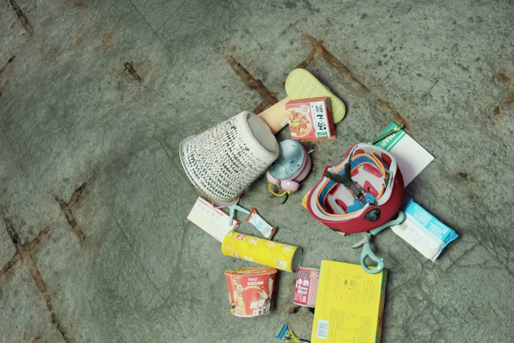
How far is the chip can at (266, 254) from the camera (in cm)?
118.2
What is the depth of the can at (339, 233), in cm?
114.0
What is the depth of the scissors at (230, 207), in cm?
125.8
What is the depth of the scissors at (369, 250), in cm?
104.7
